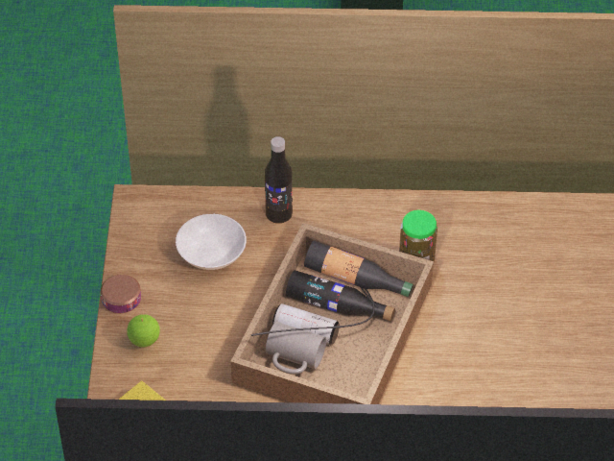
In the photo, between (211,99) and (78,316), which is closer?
(211,99)

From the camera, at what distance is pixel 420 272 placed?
12.428ft

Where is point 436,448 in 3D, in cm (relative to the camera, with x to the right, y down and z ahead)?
(24.6, 41.2, 334.3)

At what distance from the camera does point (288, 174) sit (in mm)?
3835

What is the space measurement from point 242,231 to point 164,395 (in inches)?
17.10

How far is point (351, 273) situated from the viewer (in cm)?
372.6

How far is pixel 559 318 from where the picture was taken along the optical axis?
376.4cm

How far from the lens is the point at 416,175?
14.487ft

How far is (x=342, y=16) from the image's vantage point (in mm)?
4020

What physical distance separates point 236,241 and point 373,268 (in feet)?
1.103

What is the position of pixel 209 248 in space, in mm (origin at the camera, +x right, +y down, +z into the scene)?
(-214, 39, 3884)

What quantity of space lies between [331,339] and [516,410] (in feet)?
1.786

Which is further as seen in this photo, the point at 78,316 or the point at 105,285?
the point at 78,316

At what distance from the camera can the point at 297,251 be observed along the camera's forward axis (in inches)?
150.17

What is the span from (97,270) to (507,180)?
49.41 inches

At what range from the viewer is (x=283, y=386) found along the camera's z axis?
3.590 meters

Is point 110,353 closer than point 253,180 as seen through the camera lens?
Yes
